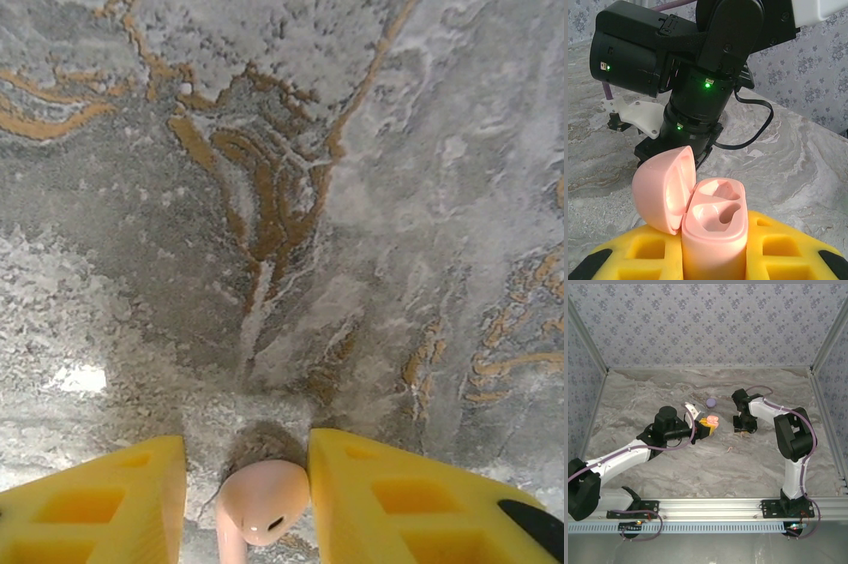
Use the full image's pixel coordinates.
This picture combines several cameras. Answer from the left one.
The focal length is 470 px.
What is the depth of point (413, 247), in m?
0.078
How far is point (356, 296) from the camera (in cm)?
8.1
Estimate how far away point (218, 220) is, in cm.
7.7
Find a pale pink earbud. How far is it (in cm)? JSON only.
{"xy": [264, 502], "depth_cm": 8.9}
